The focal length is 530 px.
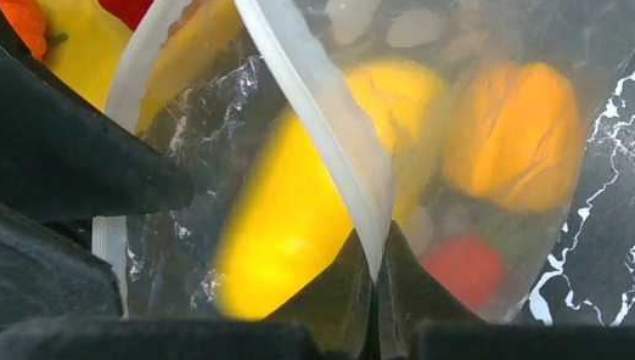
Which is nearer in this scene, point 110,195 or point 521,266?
point 110,195

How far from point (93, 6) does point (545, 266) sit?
0.424m

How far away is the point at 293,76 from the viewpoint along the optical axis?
118 mm

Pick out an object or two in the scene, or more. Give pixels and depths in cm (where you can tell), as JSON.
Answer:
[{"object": "long yellow fruit", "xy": [285, 218]}, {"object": "orange fruit", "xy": [511, 134]}, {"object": "whitish zipper strip", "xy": [293, 72], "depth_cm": 11.7}]

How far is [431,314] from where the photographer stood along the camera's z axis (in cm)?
8.4

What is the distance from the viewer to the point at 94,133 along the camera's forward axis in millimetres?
197

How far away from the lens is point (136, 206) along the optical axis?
0.669ft

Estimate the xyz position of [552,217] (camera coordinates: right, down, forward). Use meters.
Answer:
(0.154, 0.024, 0.329)

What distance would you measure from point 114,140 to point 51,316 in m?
0.085

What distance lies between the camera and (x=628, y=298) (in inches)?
12.53

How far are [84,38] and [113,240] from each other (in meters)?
0.334

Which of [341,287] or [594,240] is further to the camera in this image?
[594,240]

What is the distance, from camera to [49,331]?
0.125ft

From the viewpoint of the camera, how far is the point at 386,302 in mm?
90

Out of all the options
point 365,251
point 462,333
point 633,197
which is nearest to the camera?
point 462,333

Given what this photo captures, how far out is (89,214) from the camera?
205mm

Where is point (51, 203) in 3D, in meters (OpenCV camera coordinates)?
(-0.096, 0.008, 0.204)

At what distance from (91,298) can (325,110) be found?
6.8 centimetres
